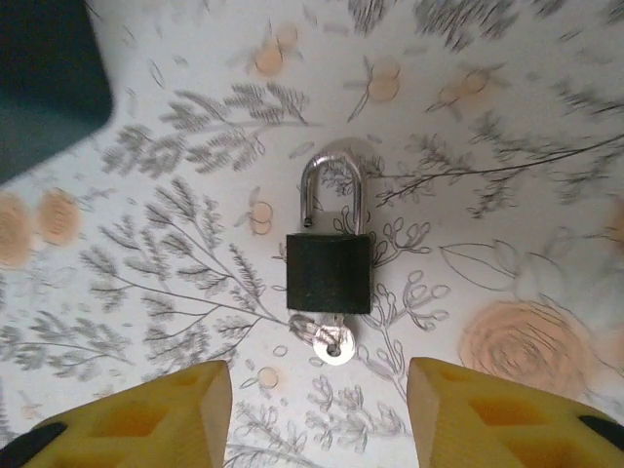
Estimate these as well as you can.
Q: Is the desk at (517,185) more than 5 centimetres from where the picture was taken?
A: yes
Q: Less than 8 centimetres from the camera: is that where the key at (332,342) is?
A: no
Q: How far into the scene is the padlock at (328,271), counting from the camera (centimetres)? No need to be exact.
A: 13
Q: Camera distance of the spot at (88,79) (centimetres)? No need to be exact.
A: 17
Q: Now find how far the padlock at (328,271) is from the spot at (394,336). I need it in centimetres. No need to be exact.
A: 4
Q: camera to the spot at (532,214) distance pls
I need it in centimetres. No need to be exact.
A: 12
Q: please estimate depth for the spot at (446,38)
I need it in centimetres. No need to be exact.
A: 13
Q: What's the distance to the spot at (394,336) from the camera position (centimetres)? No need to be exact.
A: 14
